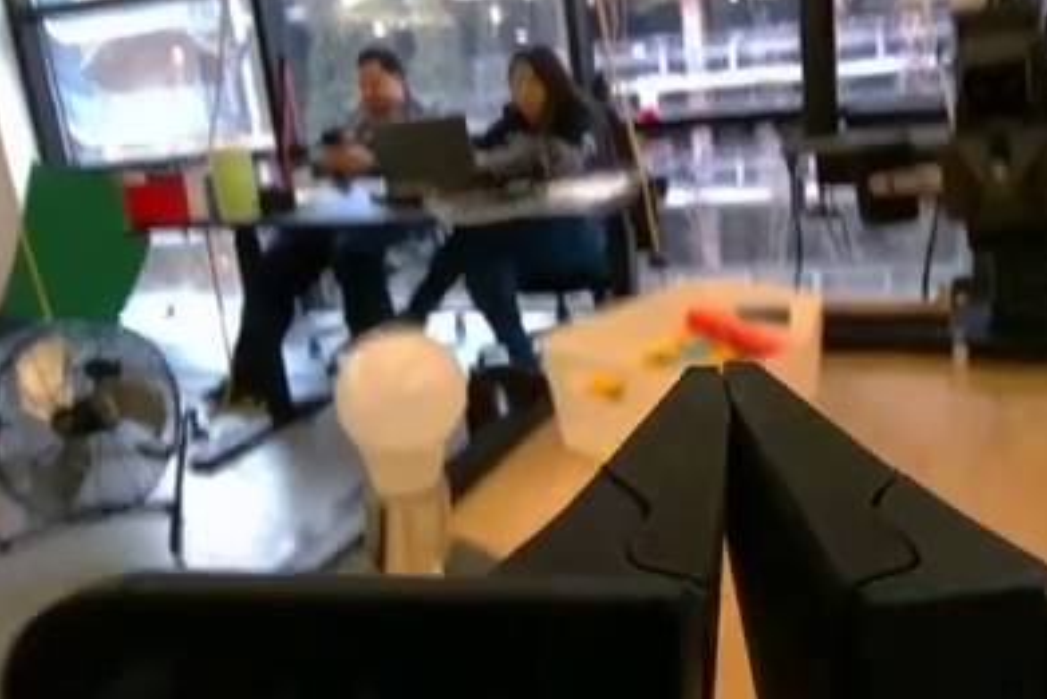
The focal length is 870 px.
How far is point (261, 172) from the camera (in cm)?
276.9
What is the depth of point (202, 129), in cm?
370.2
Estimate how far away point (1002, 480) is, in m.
0.53
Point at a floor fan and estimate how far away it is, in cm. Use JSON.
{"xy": [81, 403], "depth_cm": 241.3}
